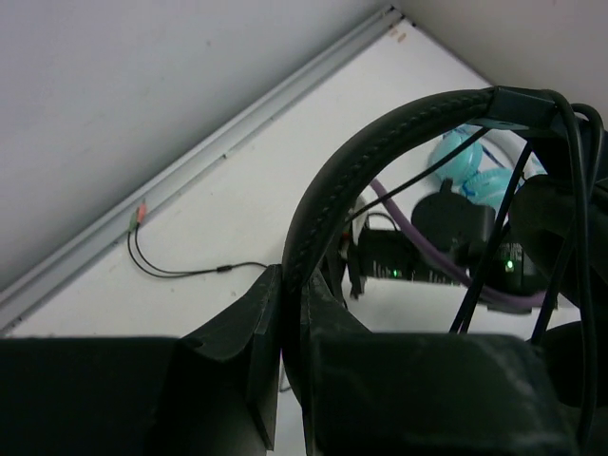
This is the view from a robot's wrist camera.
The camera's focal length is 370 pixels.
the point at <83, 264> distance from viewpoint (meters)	0.508
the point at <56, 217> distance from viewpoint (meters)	0.489
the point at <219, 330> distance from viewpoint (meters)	0.084
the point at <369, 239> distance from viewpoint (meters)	0.394
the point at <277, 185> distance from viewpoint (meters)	0.581
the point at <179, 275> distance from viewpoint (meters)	0.510
